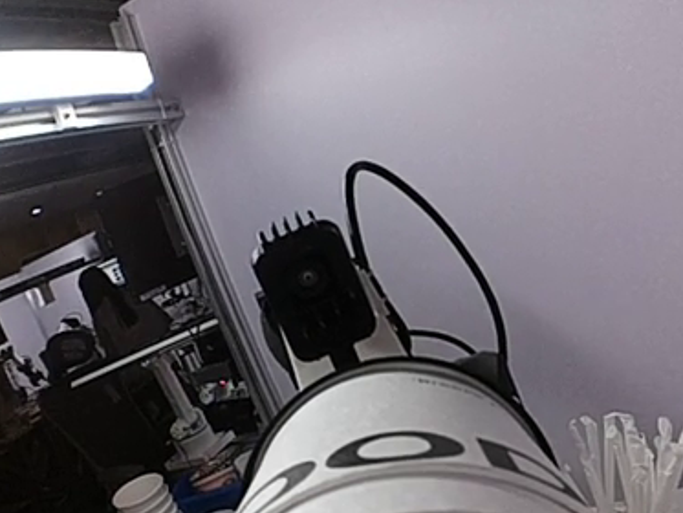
Which one is less deep in the scene, the spot at <491, 65> or the spot at <235, 209>?
Answer:
Closer: the spot at <491, 65>
Please determine whether the spot at <638, 466> is closer to the camera than the spot at <650, 283>. Answer yes or no.
Answer:
Yes.
Quick one: depth of the spot at <524, 15>?
Answer:
I'd estimate 722 millimeters.
Quick one: depth of the spot at <621, 281>?
Answer:
755 millimeters from the camera.
